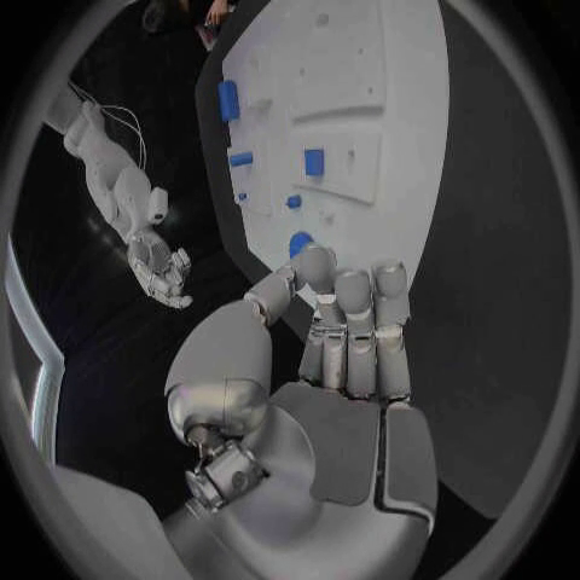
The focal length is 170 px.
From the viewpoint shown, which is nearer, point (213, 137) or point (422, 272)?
point (422, 272)

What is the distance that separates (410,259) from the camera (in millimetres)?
124

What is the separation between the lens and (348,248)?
17.8 centimetres

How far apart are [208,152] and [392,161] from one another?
580mm

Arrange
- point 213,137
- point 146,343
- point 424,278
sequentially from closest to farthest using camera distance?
point 424,278 → point 213,137 → point 146,343

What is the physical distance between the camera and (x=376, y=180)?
0.12 m

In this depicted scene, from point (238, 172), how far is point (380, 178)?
275mm

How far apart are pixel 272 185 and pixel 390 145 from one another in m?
0.18

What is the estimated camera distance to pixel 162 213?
240mm

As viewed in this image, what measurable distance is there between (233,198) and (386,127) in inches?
15.93

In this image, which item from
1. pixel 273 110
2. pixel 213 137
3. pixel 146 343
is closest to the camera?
pixel 273 110

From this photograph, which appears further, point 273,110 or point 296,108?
point 273,110

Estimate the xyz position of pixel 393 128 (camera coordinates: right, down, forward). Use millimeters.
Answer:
(81, -102, 90)

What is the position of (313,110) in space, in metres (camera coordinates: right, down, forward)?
(0.022, -0.145, 0.127)

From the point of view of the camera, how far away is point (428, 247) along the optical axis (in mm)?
110

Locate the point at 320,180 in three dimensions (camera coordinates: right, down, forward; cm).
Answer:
(3.1, -9.4, 16.0)

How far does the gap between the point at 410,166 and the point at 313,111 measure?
0.337ft

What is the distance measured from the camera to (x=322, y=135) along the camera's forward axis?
134 millimetres

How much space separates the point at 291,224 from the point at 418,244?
0.18 metres

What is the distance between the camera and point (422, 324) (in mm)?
137

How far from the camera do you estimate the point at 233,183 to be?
0.33 meters

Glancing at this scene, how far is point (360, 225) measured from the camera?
0.502 ft

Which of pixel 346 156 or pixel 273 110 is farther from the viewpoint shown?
pixel 273 110
